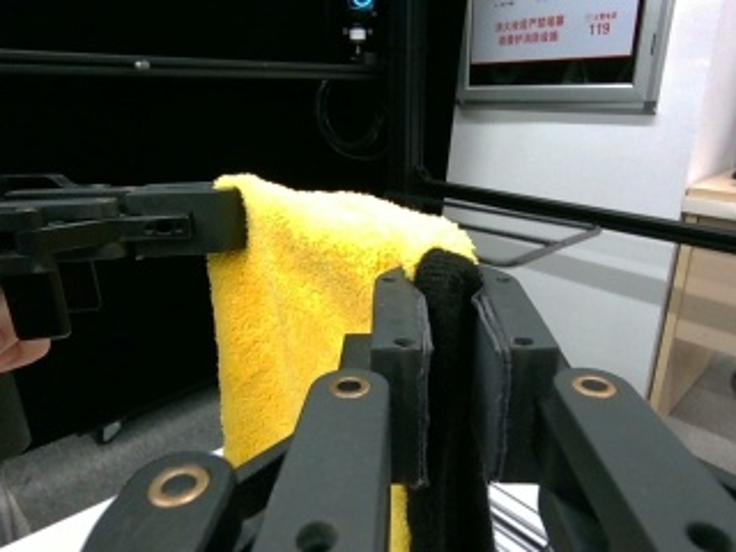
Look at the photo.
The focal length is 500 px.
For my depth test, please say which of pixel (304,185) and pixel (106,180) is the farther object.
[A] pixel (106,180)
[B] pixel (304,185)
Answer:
[B] pixel (304,185)
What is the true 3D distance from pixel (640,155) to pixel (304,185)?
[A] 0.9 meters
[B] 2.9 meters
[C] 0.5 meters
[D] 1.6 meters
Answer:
[A] 0.9 meters
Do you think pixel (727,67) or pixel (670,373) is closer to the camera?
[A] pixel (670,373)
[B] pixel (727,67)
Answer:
[B] pixel (727,67)
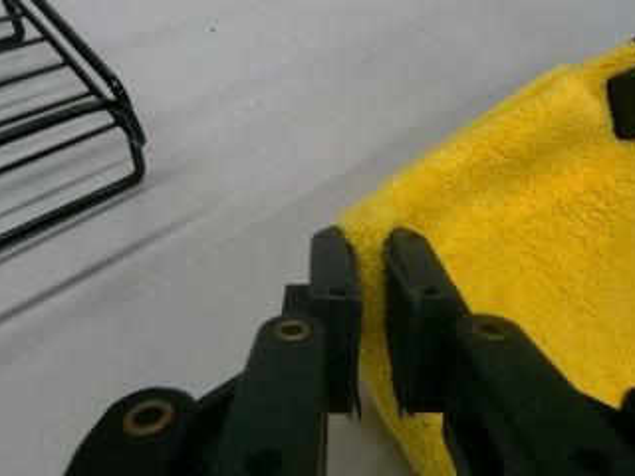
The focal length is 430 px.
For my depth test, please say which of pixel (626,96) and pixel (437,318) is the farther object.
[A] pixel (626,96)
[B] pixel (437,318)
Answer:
[A] pixel (626,96)
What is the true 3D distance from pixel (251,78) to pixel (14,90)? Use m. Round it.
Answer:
0.1 meters
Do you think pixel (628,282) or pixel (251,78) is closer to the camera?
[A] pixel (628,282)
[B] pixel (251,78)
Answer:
[A] pixel (628,282)
